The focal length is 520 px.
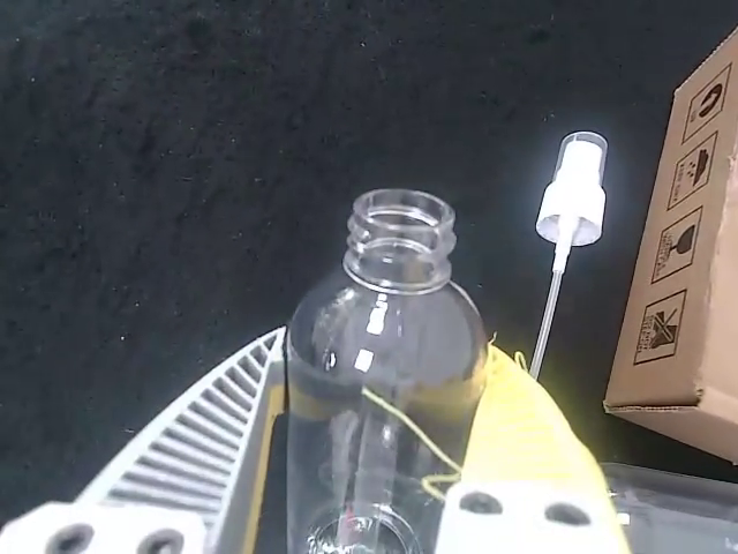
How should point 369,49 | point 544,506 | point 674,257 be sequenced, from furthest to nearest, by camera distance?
point 369,49 > point 674,257 > point 544,506

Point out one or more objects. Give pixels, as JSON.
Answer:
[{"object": "uncapped clear bottle", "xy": [397, 247]}]

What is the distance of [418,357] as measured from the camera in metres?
0.108

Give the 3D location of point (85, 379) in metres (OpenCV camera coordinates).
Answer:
(-0.094, 0.038, 0.184)

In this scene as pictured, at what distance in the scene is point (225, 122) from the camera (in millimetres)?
218

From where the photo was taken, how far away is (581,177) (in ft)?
0.665

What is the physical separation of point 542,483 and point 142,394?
0.472 ft

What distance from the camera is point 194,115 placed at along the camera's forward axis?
0.219 m

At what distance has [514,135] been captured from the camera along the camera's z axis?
0.224m

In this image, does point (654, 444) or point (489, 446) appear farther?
point (654, 444)

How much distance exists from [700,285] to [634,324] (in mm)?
35

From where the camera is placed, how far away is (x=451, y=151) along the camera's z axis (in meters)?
0.220

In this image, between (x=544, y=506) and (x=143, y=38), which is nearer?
(x=544, y=506)

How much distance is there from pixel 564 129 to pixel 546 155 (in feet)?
0.052

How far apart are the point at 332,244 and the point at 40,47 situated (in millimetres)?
153

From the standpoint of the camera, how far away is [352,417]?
109 millimetres

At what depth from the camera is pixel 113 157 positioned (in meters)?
0.211

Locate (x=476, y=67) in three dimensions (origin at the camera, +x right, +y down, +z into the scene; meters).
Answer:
(0.054, -0.090, 0.234)
